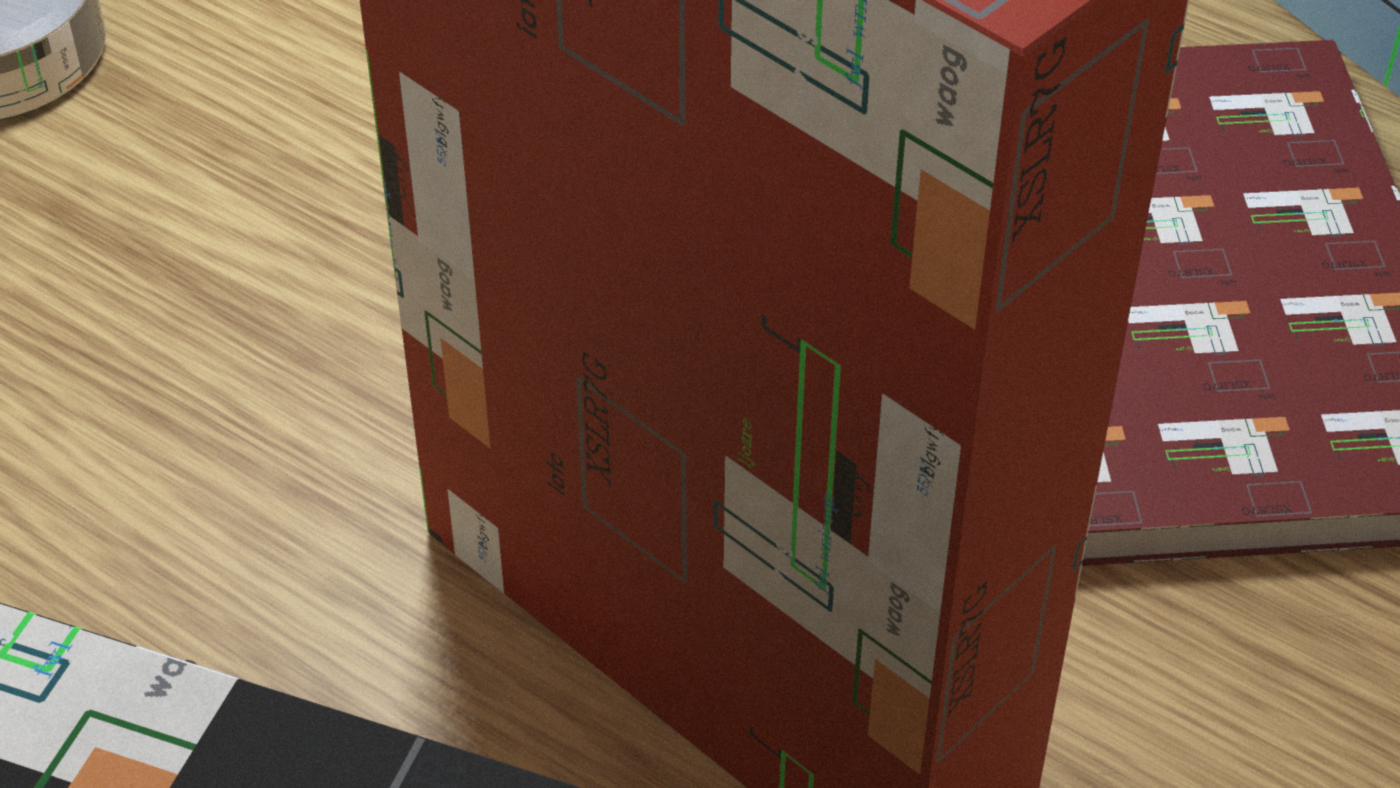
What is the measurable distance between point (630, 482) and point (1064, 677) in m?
0.153

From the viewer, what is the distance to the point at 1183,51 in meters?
0.834

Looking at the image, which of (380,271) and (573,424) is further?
(380,271)

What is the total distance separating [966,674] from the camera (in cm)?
54.7

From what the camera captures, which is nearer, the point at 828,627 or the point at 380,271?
the point at 828,627

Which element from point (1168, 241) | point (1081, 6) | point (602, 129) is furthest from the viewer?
point (1168, 241)

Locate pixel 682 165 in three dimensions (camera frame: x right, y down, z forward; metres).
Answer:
(-0.004, -0.048, 0.499)

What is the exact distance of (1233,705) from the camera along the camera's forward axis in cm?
66.1

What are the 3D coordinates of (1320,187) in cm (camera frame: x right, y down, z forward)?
(20.7, -6.9, 78.5)

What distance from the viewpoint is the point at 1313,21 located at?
0.865 m

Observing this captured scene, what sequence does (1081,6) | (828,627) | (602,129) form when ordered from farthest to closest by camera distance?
(828,627)
(602,129)
(1081,6)

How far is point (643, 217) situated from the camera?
52.1cm

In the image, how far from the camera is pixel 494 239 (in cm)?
57.5

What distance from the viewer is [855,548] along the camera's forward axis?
533mm

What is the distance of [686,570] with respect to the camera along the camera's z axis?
0.597m

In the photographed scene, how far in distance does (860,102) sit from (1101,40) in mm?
47

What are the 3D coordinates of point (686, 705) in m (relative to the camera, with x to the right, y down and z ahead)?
(-0.004, 0.084, 0.640)

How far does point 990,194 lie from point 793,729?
21.2 centimetres

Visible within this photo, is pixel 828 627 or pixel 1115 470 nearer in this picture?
pixel 828 627

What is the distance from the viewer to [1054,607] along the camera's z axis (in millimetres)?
569

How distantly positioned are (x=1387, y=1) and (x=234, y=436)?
0.425 meters

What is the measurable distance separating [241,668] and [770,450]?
8.17 inches

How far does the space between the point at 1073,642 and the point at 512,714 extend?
0.161m
